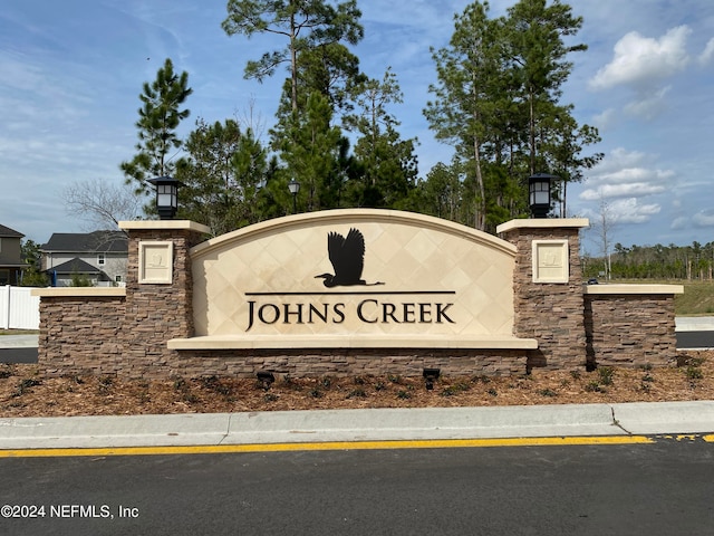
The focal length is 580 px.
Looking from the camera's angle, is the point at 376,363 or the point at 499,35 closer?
the point at 376,363

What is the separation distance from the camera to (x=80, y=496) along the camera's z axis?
4.85 meters

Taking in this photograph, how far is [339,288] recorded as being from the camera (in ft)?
30.2

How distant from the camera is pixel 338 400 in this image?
7555 mm

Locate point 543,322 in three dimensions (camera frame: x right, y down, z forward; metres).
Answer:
(2.85, 0.83, 8.84)

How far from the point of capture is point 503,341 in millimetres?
8617

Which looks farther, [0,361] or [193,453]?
[0,361]

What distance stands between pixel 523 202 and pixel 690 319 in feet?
41.5

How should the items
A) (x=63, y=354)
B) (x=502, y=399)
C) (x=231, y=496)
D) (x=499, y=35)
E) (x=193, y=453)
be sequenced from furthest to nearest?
(x=499, y=35) → (x=63, y=354) → (x=502, y=399) → (x=193, y=453) → (x=231, y=496)

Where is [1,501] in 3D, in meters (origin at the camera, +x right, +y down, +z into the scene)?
(-2.94, 1.93, 4.79)

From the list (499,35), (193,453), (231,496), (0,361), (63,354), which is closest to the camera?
(231,496)

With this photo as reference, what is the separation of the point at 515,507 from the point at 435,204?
46412 mm

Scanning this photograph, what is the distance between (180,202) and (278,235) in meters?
18.9

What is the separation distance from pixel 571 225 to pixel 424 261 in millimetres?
2325

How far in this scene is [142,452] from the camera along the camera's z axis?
5.99 meters

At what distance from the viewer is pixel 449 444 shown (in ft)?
20.0

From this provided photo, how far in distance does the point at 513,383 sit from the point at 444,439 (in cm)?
235

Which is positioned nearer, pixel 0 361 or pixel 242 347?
pixel 242 347

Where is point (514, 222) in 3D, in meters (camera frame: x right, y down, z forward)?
(2.45, -0.70, 8.99)

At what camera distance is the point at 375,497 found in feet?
15.5

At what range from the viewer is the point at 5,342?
17.2 m

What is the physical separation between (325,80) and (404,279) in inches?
1139

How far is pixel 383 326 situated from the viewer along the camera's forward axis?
30.1 feet
